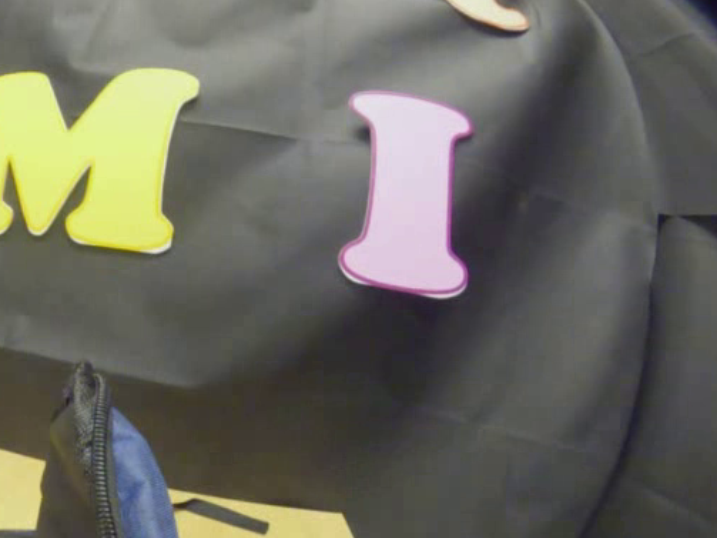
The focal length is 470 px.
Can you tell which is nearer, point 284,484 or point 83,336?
point 83,336

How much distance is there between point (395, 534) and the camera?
23.02 inches

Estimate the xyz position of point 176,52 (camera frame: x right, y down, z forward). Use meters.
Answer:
(-0.221, -0.392, 0.619)

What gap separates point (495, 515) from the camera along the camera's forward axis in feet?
1.928

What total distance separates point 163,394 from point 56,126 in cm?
47.0

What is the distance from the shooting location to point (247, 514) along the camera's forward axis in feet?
1.758

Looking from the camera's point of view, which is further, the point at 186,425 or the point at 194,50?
the point at 194,50

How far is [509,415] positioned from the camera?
24.18 inches

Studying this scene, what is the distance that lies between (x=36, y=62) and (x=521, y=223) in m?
0.760

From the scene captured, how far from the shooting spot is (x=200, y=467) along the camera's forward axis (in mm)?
548

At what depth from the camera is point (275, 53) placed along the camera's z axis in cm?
64.6

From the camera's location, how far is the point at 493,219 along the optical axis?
623 mm

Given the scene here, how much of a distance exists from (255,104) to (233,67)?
3.36 inches

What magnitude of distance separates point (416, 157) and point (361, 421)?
0.393m

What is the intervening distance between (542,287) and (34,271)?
696 millimetres

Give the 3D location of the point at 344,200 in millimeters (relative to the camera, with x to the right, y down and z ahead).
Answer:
(-13, -97, 592)

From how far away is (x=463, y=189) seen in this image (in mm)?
611

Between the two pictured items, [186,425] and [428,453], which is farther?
[428,453]

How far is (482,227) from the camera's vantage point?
0.616 meters

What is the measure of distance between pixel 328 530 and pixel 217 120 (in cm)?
65.3

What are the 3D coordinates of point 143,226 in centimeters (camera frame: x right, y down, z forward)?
(-26.6, -7.1, 55.8)
